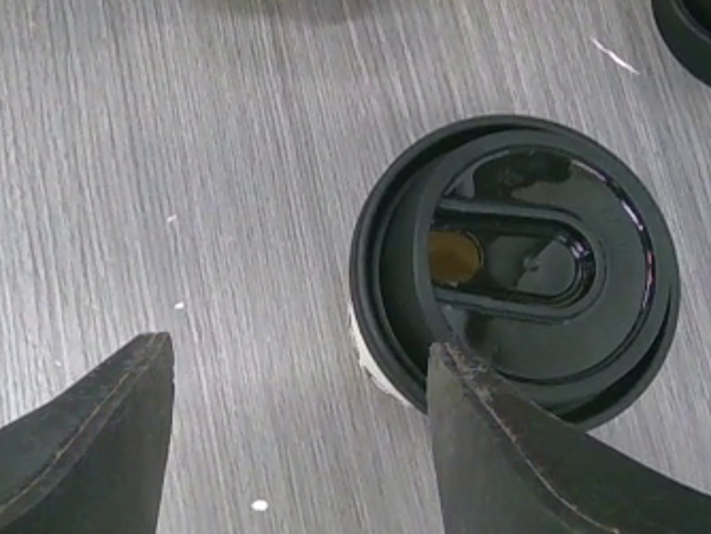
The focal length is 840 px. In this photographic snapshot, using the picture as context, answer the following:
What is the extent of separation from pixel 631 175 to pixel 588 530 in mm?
171

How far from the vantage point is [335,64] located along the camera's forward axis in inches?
13.71

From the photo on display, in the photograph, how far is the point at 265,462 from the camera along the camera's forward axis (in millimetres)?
310

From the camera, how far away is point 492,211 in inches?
8.35

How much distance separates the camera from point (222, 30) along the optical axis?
0.34m

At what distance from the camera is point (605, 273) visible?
21.4cm

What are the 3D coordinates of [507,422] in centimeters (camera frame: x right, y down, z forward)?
(1.9, 1.9, 10.5)

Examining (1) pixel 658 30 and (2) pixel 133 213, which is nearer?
(2) pixel 133 213

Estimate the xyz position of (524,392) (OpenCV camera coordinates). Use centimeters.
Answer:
(4.1, 3.0, 20.4)

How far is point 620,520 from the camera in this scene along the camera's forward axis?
0.07 meters

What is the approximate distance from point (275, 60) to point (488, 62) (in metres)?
0.09

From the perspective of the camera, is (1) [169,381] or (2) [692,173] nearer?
(1) [169,381]

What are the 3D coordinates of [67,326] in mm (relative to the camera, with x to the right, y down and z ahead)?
(-109, 22, 310)

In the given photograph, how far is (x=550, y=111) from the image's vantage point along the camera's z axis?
357 mm

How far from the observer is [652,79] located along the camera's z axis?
0.37 meters

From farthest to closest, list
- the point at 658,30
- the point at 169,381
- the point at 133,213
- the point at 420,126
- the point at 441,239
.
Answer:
the point at 658,30 → the point at 420,126 → the point at 133,213 → the point at 441,239 → the point at 169,381

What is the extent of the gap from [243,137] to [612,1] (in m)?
0.18

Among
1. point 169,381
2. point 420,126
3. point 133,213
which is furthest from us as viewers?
point 420,126

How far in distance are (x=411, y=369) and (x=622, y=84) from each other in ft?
0.69

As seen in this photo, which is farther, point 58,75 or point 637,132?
point 637,132

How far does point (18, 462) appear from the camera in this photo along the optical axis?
3.47 inches

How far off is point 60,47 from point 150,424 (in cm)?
24.9

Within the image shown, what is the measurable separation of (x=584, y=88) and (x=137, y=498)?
0.30 metres
